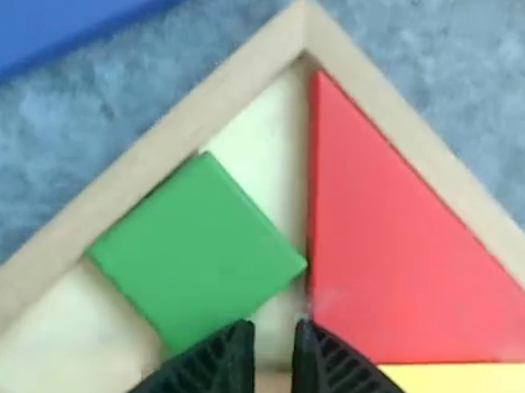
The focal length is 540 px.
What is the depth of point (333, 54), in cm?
12.6
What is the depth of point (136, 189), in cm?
12.0
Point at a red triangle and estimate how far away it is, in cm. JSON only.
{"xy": [407, 250], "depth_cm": 12.8}
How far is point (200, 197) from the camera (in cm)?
11.9
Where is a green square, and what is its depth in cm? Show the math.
Location: (197, 250)
Edges: (134, 306), (257, 206)
Apparent size = √((257 − 134)² + (306 − 206)²) = 159 px
Actual size ≈ 3.5 cm
Depth = focal length × actual size ÷ apparent size = 540 × 3.5 ÷ 159 = 11.9 cm
